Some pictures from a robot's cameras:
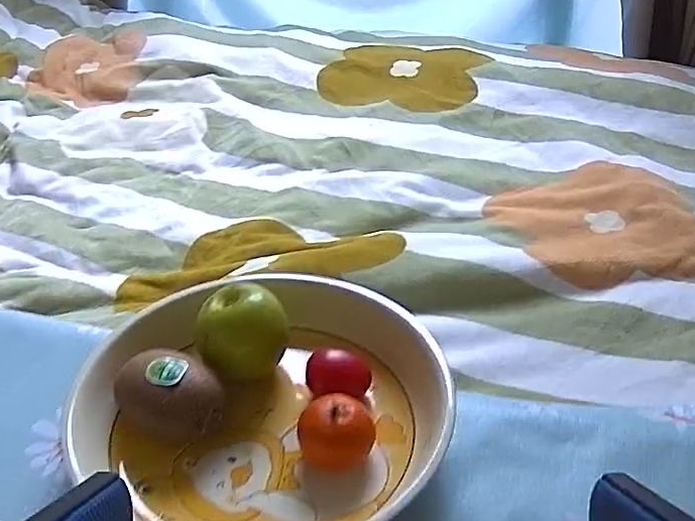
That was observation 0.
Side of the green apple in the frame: left.
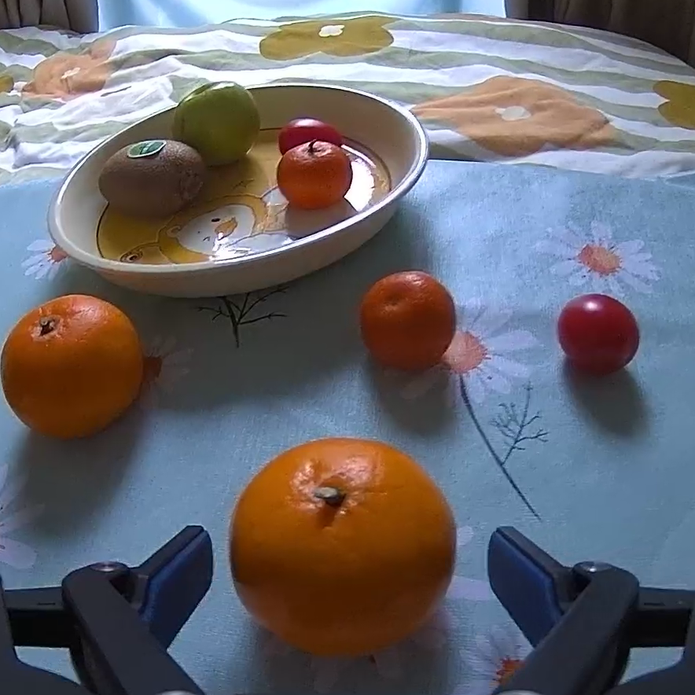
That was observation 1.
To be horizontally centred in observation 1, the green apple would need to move right.
